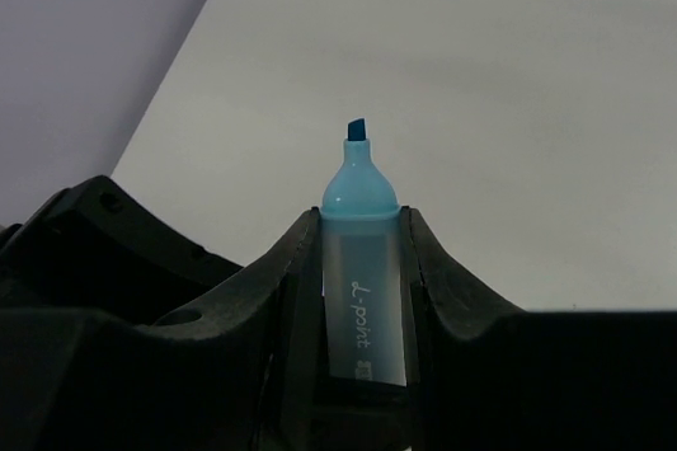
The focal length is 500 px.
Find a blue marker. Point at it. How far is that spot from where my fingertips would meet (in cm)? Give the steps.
Where the fingertips would meet: at (363, 222), depth ≈ 14.9 cm
Blue marker: at (360, 203), depth ≈ 13.8 cm
Forward = object depth − fingertip depth = 13.8 − 14.9 = -1.1 cm
Right of the fingertips ≈ -0.1 cm
Down from the fingertips ≈ -0.6 cm
Total distance = √(forward² + right² + down²) = √((-1.1)² + (-0.1)² + (-0.6)²) = 1.3 cm
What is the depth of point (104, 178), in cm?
15.7
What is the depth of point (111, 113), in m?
0.602
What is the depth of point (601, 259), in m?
0.309
